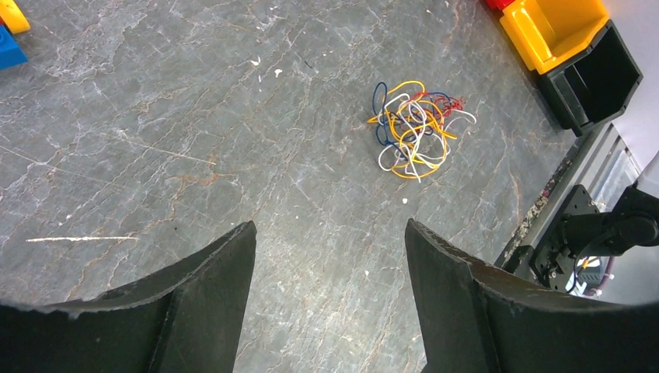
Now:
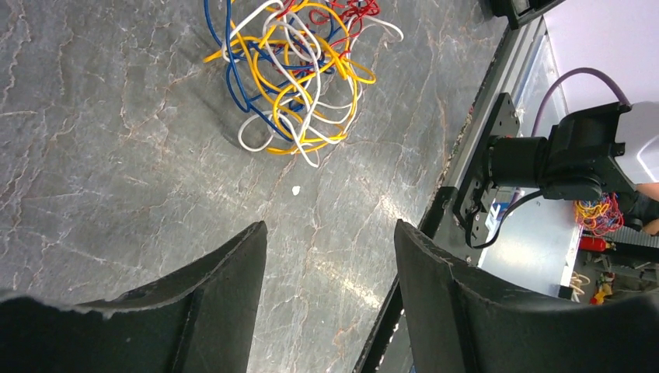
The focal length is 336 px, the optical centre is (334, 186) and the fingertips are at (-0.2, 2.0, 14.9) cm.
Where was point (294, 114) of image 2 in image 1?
[409, 144]
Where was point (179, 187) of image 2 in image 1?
[346, 177]
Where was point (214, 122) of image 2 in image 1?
[366, 151]
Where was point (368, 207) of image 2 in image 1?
[452, 230]
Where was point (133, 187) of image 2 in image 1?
[327, 170]
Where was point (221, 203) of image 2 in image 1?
[363, 193]
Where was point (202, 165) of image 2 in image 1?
[358, 170]
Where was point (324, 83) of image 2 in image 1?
[427, 145]
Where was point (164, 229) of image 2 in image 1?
[335, 195]
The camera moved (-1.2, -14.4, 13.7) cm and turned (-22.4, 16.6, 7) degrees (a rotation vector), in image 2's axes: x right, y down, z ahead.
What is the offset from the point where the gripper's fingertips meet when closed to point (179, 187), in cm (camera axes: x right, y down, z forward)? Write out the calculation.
In image 1: (346, 177)
Lens distortion: small
With the camera's turn undone = (346, 177) rotated by (22.4, -16.6, -7) degrees = (232, 38)
Disparity in y = 38 - 187 = -149 px
Pixels from centre = 38 - 186 = -148 px
Depth = (focal length * move down - pixels from centre * move ahead) / disparity = (336 * (-14.4) - (-148) * 13.7) / (-149) = (-4838.4 - (-2027.6)) / (-149) = -2810.8 / (-149) = 18.9 cm
Right of the camera = (x - centre x) * depth / focal length = (179 - 334) * 18.9 / 336 = -8.7 cm
Down from the camera = (y - centre y) * depth / focal length = (187 - 186) * 18.9 / 336 = 0.1 cm
From the fingertips = (right, down, depth) - fingertips = (-8.7, 0.1, 18.9) - (-0.2, 2.0, 14.9) = (-8.5, -1.9, 4.0) cm
Between the fingers? no
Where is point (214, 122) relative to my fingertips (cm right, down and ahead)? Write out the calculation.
In image 1: (366, 151)
Lens distortion: small
With the camera's turn undone = (366, 151) rotated by (22.4, -16.6, -7) degrees = (250, 4)
Disparity in y = 4 - 122 = -118 px
Pixels from centre = 4 - 186 = -182 px
Depth = (focal length * move down - pixels from centre * move ahead) / disparity = (336 * (-14.4) - (-182) * 13.7) / (-118) = (-4838.4 - (-2493.4)) / (-118) = -2345 / (-118) = 19.9 cm
Right of the camera = (x - centre x) * depth / focal length = (214 - 334) * 19.9 / 336 = -7.1 cm
Down from the camera = (y - centre y) * depth / focal length = (122 - 186) * 19.9 / 336 = -3.8 cm
From the fingertips = (right, down, depth) - fingertips = (-7.1, -3.8, 19.9) - (-0.2, 2.0, 14.9) = (-6.9, -5.8, 5.0) cm
Between the fingers? no
